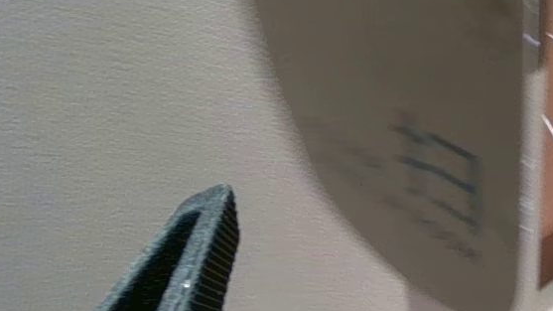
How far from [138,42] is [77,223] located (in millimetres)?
56

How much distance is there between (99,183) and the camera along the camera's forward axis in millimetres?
201

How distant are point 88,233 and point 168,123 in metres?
0.041

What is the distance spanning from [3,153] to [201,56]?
0.194 ft

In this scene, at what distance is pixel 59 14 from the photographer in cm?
17.7

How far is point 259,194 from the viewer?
0.766ft

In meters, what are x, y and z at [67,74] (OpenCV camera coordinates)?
(-0.053, -0.021, 0.184)

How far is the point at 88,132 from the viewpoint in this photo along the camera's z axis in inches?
7.61

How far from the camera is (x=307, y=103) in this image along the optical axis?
222 millimetres

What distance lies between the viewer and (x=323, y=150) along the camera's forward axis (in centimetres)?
23.4

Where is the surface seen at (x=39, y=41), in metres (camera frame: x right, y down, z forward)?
(-0.058, -0.028, 0.178)

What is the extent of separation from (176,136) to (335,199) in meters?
0.072

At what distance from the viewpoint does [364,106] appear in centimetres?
22.1

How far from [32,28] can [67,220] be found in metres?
0.056

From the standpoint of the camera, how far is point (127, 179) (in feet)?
0.672

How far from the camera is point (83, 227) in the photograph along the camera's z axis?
0.669ft

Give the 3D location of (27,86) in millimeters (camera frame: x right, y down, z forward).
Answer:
(-62, -17, 180)
